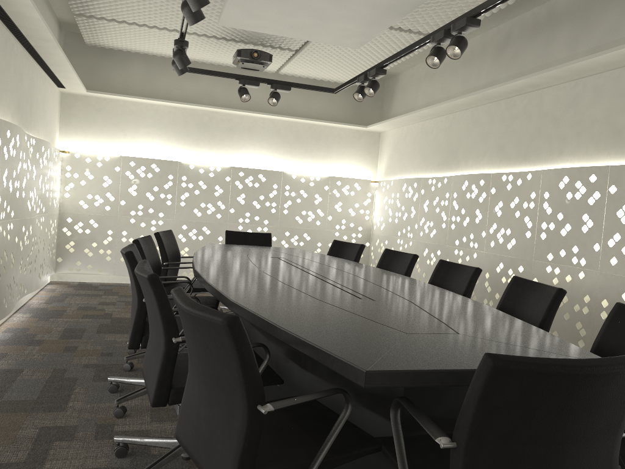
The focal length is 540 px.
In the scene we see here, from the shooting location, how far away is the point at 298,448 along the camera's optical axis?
4.63 ft

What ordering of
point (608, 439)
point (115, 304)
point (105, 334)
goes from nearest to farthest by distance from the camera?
point (608, 439)
point (105, 334)
point (115, 304)

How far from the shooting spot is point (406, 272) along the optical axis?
3598mm

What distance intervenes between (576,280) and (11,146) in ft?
12.5

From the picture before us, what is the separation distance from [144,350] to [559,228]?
2.89 metres

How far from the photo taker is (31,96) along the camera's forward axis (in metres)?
4.41

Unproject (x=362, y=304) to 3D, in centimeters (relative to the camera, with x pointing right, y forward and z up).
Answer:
(19, 208, -27)

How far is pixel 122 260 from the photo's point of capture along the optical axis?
6055 millimetres

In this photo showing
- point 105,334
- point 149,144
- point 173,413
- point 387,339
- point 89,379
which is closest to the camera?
point 387,339

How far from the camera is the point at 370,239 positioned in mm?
6746

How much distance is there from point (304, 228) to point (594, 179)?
354cm

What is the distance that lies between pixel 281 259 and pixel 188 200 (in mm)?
2807

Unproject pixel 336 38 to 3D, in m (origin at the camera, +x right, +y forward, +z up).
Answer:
(0.16, 3.62, 1.31)

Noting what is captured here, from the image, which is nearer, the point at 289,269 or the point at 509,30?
the point at 289,269

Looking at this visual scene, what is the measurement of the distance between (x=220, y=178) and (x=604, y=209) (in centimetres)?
405

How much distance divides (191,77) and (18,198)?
279cm

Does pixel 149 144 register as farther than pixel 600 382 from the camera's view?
Yes

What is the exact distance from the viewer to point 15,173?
3.79m

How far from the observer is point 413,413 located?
124 centimetres

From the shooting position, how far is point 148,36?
16.7 ft

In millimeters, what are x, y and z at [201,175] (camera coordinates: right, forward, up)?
(-1251, 6111, 665)

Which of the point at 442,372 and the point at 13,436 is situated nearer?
the point at 442,372

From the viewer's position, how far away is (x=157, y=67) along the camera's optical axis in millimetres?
6020
